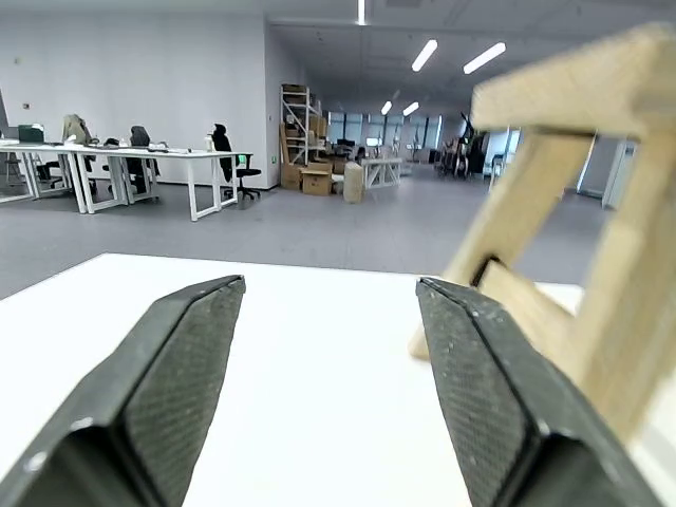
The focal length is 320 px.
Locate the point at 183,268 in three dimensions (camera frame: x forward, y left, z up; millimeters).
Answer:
(475, 228, 1)

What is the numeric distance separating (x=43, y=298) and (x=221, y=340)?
0.429 metres

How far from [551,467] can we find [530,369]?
15 mm

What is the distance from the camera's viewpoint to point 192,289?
0.262ft

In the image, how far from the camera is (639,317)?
0.397 feet

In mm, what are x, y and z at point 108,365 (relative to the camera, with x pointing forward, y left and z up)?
(57, 40, -17)

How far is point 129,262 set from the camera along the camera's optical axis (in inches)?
19.14

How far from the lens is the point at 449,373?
76 mm

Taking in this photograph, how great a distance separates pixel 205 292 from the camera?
8.0cm

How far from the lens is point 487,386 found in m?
0.060

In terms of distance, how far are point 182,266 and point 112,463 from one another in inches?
18.73

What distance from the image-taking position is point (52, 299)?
0.375 meters

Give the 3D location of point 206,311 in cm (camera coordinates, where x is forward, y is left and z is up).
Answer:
(7.7, 3.1, -1.0)

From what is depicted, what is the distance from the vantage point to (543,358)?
0.192ft

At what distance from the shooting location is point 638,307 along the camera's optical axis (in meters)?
0.120
